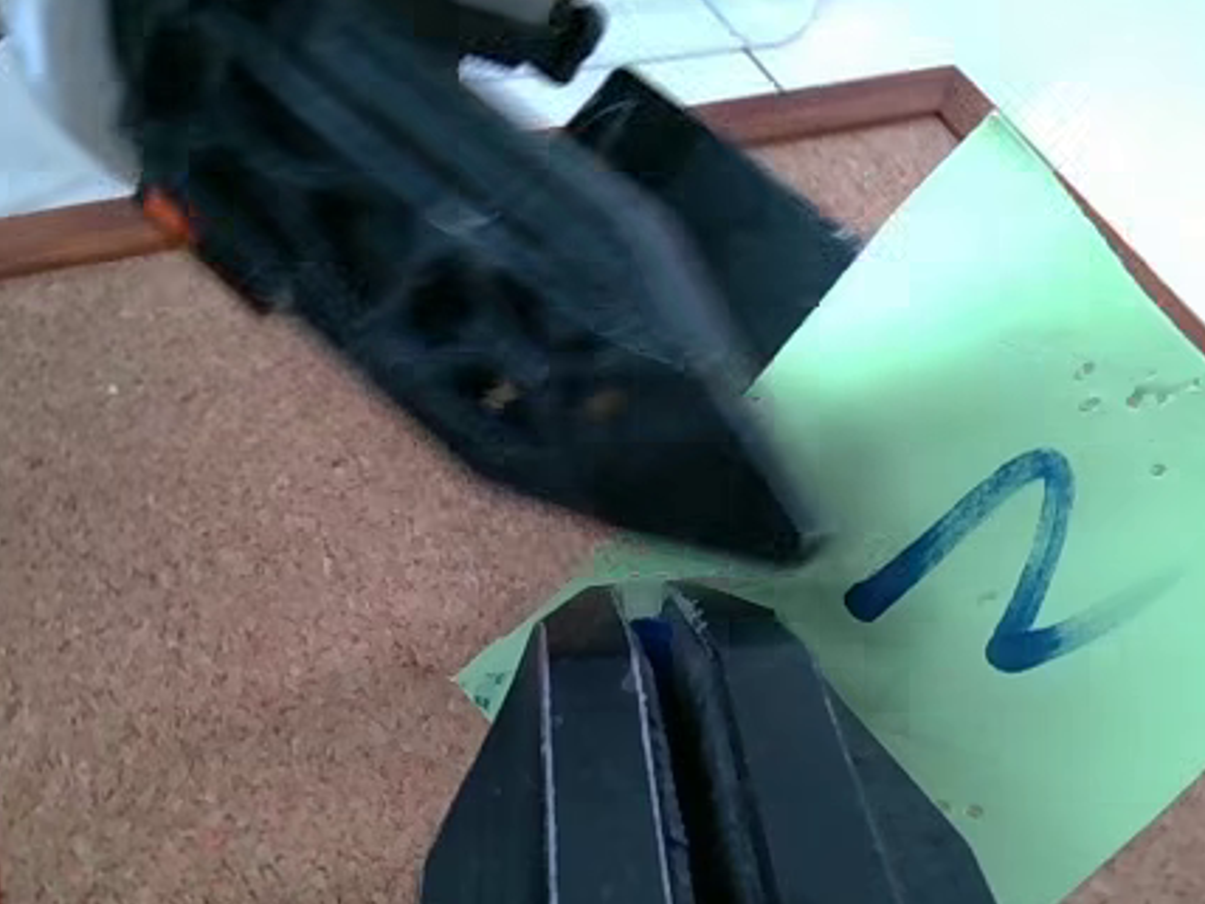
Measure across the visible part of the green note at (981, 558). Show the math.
True span: about 5.5 cm
Opposite edges: (774, 362), (1203, 769)
Apparent span = sqrt((1203 - 774)^2 + (769 - 362)^2) = 591 px
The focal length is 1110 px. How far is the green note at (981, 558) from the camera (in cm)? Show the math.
Distance = focal length * true span / apparent span = 1110 * 5.5 / 591 = 10.3 cm
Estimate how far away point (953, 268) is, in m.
0.109
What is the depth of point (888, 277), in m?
0.110
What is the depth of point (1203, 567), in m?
0.101
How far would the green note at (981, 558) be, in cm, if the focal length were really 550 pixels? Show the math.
Distance = focal length * true span / apparent span = 550 * 5.5 / 591 = 5.1 cm
